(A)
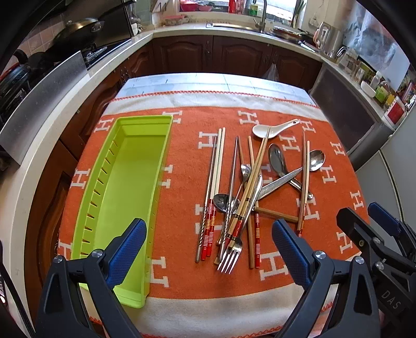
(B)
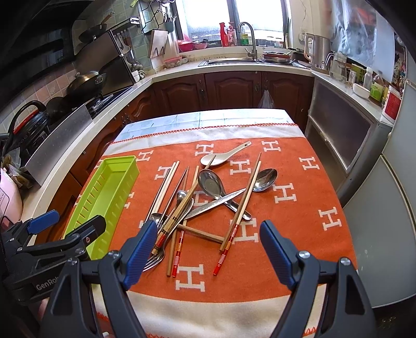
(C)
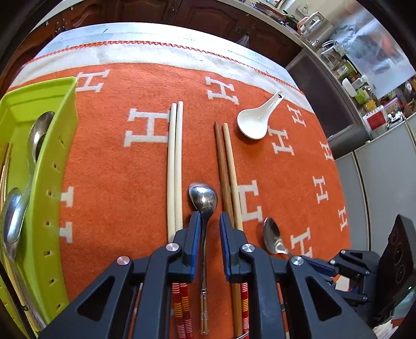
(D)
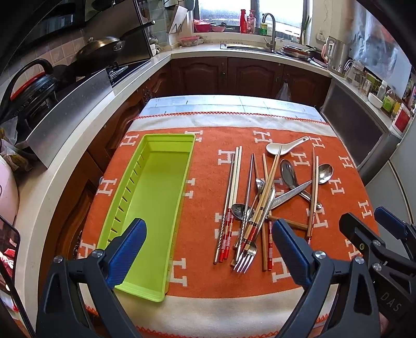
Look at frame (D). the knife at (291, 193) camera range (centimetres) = 27.1
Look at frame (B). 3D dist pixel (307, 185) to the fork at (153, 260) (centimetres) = 33.1
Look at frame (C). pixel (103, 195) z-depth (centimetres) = 10.4
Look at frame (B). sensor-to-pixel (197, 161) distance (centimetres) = 37.7
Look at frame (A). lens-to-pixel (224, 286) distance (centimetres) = 18.0
